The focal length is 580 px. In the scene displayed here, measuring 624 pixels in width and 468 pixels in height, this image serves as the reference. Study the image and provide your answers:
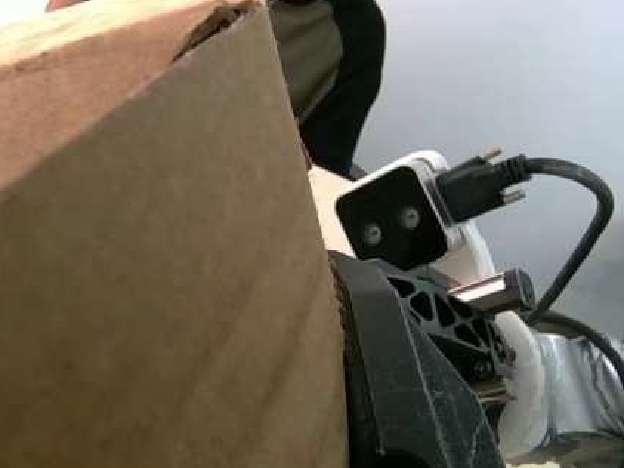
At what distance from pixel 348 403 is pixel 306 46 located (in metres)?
0.89

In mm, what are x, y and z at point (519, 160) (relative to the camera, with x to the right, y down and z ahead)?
(79, -28, 229)

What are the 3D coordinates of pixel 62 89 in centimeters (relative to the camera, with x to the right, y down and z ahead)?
(-2.3, -1.3, 5.2)

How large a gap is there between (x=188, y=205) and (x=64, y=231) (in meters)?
0.01

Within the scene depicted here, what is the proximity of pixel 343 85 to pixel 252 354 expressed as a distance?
90.8cm

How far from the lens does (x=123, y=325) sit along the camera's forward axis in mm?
48

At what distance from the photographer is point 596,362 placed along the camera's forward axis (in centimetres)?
28.8

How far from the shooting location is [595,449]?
28.0cm

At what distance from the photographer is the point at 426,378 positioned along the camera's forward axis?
0.07 meters

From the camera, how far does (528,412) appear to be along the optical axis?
237 millimetres

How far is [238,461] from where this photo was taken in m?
0.06

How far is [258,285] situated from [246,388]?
11mm

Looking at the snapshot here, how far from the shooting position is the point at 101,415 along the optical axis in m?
0.05

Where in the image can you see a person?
(287,19)

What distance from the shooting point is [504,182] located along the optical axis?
0.747ft

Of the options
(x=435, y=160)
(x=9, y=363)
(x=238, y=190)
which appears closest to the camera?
(x=9, y=363)

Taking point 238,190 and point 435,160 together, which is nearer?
point 238,190

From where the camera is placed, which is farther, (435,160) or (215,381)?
(435,160)
